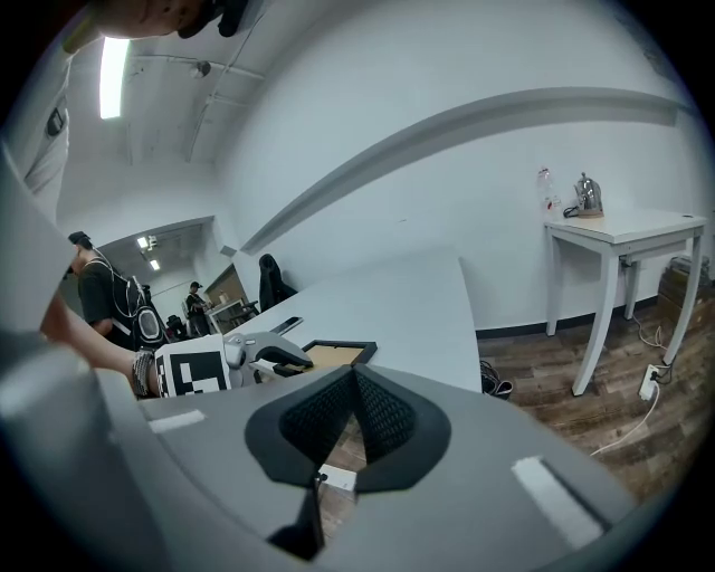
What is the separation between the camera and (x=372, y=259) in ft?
3.794

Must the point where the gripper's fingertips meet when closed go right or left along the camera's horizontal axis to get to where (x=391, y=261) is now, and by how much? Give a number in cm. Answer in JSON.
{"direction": "right", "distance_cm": 19.5}

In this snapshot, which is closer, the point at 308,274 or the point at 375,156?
the point at 375,156

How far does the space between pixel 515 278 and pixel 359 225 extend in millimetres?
1037

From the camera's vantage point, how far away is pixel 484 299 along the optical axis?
925mm

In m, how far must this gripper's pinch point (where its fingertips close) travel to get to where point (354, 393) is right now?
0.020

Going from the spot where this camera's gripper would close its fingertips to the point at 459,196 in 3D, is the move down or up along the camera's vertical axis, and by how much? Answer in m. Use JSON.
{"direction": "up", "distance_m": 0.523}

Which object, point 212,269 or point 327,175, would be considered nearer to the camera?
point 327,175

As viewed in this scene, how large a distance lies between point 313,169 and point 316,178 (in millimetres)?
67

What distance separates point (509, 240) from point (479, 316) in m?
0.517

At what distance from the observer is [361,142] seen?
752mm

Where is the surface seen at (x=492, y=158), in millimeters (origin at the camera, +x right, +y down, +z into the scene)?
(655, -634, 600)

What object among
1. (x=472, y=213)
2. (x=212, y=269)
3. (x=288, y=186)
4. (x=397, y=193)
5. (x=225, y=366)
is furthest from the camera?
(x=212, y=269)

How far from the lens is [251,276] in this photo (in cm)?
195.6

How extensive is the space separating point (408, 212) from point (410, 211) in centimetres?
1.5

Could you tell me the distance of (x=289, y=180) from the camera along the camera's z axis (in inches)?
40.98

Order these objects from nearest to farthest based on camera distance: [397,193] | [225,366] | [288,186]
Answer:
[225,366] < [397,193] < [288,186]

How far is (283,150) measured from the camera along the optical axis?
3.141ft

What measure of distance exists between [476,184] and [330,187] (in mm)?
901

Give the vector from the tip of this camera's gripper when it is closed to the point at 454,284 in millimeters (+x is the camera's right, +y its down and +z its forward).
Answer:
(290, -53, 372)

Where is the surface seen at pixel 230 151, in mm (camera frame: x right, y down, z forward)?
(-1323, -1344, 1179)

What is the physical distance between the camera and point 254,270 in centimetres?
189.1

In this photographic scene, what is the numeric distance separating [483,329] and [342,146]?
1.457 meters

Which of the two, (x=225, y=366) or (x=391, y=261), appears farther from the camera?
(x=391, y=261)

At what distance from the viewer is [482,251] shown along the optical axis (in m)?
0.829

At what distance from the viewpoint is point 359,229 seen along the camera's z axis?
1107mm

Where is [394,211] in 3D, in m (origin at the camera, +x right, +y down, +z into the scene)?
(0.200, -0.436, 0.957)
